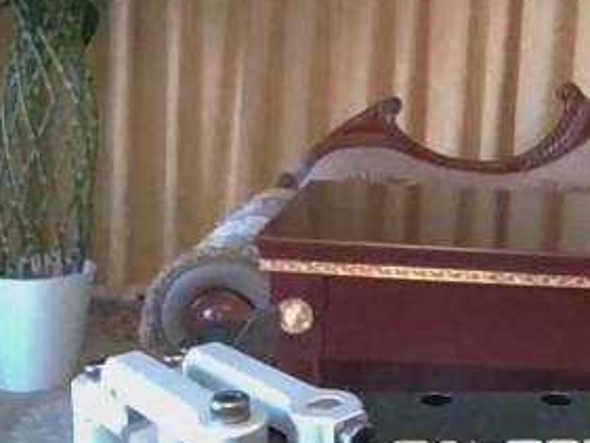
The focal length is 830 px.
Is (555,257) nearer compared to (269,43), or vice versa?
(555,257)

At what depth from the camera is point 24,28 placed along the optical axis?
243.8cm

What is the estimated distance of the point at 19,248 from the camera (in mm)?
2703

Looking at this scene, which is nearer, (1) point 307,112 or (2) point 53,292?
(2) point 53,292

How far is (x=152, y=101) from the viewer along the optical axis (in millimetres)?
3206

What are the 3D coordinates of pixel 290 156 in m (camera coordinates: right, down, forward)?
(-0.009, -0.250, 3.168)

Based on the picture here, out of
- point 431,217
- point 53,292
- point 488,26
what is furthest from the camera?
point 488,26

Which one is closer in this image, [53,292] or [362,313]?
[362,313]

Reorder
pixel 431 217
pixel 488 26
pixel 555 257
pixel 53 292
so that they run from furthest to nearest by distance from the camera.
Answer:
pixel 488 26 > pixel 53 292 > pixel 431 217 > pixel 555 257

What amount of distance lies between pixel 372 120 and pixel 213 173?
86.2cm

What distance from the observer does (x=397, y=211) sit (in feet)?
4.065

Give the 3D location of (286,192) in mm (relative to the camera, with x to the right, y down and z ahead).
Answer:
(-19, -94, 2559)

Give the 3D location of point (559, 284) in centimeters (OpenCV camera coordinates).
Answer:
(32.8, 7.9, 100.6)

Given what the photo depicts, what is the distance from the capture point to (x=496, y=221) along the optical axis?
45.86 inches

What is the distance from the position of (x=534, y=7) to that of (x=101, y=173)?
5.698 ft

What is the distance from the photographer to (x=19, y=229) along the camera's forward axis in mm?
2690

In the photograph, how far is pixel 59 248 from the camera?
272.4 centimetres

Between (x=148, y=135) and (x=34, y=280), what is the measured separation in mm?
838

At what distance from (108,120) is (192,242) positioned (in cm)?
54.4

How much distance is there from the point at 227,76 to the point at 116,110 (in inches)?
17.06

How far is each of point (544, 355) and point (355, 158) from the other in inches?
61.98

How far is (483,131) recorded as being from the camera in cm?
306.1

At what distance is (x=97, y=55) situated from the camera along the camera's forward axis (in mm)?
3186
